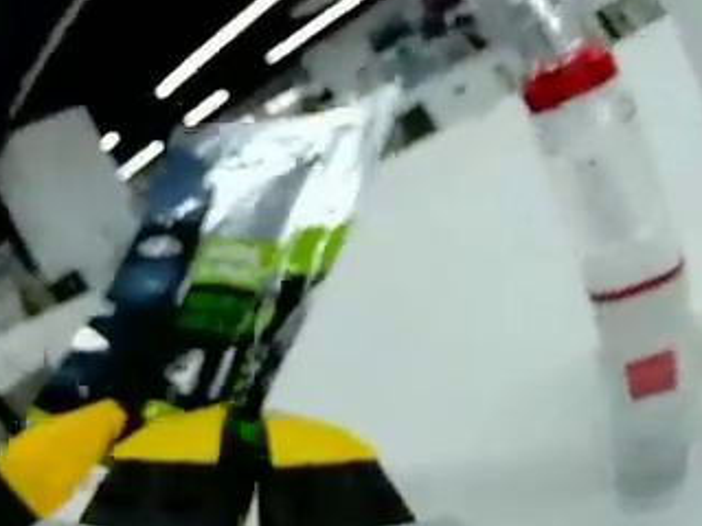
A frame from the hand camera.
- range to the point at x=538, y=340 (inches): 9.5
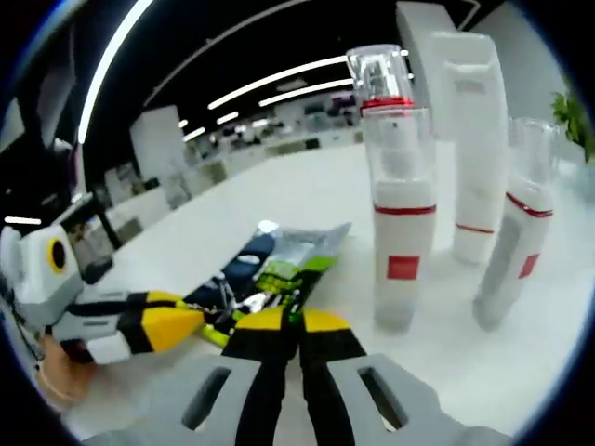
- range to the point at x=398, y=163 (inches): 2.6
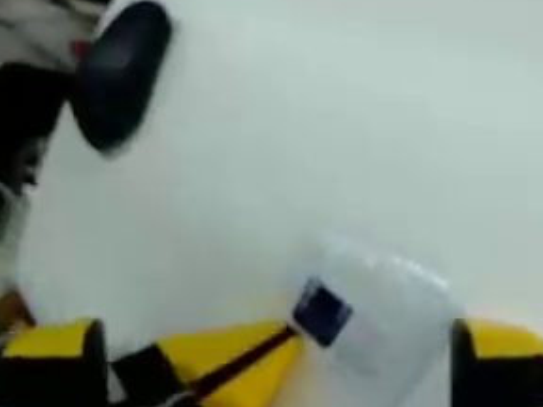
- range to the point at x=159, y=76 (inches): 9.7
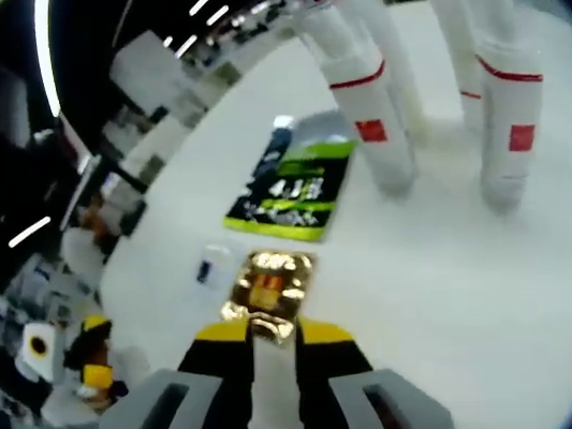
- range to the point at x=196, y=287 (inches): 10.1
